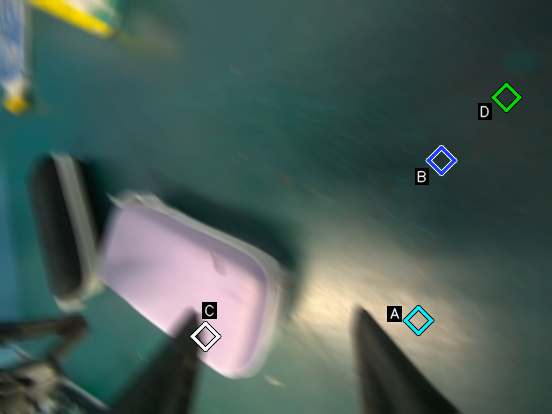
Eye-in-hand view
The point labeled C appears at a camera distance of 17 cm.
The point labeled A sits 15 cm from the camera.
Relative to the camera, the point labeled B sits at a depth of 14 cm.
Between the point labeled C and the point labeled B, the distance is 18 cm.
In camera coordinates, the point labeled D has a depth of 12 cm.
